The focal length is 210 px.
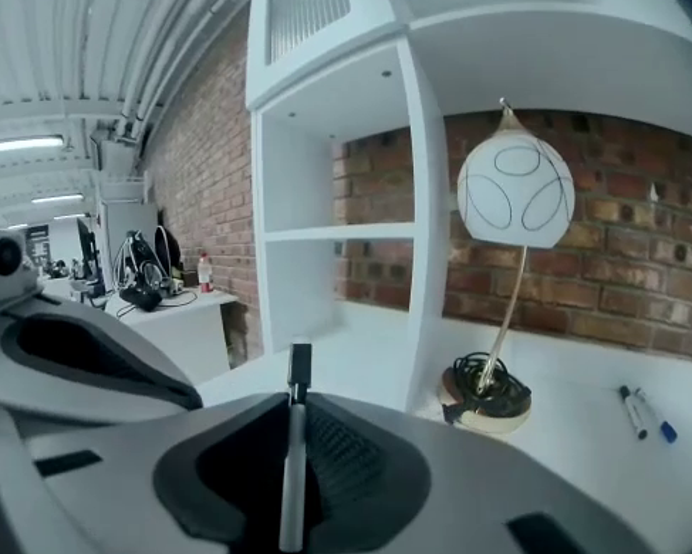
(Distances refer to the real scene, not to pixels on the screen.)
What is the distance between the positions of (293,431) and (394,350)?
383 mm

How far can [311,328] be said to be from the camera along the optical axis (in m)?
0.499

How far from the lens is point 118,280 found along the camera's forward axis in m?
0.828

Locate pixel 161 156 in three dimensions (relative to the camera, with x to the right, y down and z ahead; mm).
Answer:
(-1854, -1319, 1573)

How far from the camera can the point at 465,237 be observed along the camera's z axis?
18.45 inches

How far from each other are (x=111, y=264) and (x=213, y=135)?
5.355 feet

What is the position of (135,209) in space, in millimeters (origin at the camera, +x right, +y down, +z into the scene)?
(-1983, -706, 1426)

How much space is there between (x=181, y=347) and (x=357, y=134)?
3.350 feet

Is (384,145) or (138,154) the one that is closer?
(384,145)

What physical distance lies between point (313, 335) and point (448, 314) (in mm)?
330

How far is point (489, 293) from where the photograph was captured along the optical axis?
0.454m

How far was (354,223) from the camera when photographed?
60.7 centimetres

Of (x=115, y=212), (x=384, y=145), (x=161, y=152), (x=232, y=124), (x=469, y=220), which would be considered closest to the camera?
(x=469, y=220)

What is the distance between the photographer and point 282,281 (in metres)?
0.404

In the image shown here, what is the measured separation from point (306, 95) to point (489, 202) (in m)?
0.315

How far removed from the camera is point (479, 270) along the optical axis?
0.461m

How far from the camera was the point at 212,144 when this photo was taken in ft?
3.182

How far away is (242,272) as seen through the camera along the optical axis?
3.165 ft

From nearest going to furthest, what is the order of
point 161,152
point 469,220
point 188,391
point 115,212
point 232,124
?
point 188,391
point 469,220
point 232,124
point 115,212
point 161,152

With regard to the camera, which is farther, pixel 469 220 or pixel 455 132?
pixel 455 132

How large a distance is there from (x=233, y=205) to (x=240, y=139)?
31.6cm

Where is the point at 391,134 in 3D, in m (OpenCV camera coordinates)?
(0.127, -0.364, 0.506)

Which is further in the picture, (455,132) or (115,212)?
(115,212)
